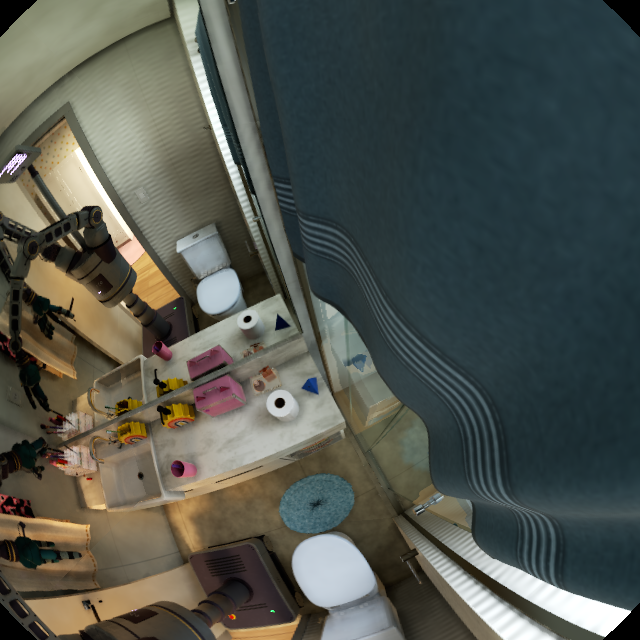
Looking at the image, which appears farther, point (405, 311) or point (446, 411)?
point (446, 411)

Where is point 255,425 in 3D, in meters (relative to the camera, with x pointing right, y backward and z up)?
(-0.259, -0.951, -0.423)

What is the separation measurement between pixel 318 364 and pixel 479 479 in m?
1.163

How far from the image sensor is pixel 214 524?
1.334 metres

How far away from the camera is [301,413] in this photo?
3.151 ft

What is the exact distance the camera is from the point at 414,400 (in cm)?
28.5

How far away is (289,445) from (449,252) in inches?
37.39

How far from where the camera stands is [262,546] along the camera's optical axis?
3.628ft

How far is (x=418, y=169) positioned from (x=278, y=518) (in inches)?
75.22

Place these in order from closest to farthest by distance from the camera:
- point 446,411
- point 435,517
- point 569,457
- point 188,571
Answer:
point 569,457, point 446,411, point 435,517, point 188,571

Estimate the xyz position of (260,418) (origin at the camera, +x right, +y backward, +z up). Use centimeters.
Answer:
(-23.9, -96.5, -39.6)

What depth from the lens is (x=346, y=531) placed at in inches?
49.83

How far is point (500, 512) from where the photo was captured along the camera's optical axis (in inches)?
6.66

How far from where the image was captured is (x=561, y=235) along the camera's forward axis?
61 mm

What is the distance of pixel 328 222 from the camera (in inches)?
11.25

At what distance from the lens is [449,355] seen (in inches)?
6.80

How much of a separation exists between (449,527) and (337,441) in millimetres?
871

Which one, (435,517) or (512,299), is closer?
(512,299)

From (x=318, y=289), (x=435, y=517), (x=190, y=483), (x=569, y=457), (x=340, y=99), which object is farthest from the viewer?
(x=435, y=517)

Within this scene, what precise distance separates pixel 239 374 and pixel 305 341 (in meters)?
0.309

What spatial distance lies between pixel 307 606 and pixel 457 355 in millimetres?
2060

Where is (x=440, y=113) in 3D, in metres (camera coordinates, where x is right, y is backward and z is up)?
(0.048, -0.071, 0.082)

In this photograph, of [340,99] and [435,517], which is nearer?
[340,99]
